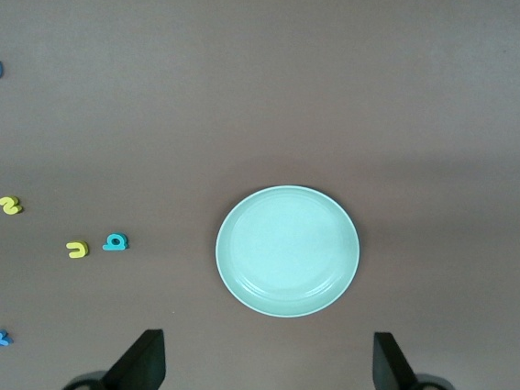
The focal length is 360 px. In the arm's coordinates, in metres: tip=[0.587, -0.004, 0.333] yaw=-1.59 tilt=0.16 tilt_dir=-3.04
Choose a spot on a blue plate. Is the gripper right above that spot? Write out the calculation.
Blue plate: at (288, 240)
Going straight down, the gripper lands at: (280, 189)
Error right in the image ≈ 0.010 m
Error up in the image ≈ -0.078 m
Image right, in the arm's axes = (cos(yaw), sin(yaw)) = (cos(-1.59), sin(-1.59)) = (-0.019, -1.000)
Image up, in the arm's axes = (-sin(yaw), cos(yaw)) = (1.000, -0.019)
Move = error right × image right + error up × image up = 0.010 × (-0.019, -1.000) + (-0.078) × (1.000, -0.019) = (-0.078, -0.009) m
New position = tip + move = (0.587, -0.004) + (-0.078, -0.009) = (0.509, -0.013) m
Length of the move = √((-0.078)² + (-0.009)²) = 0.079 m
Lined up (within 0.02 m)? 0.079 ≥ 0.02, so no
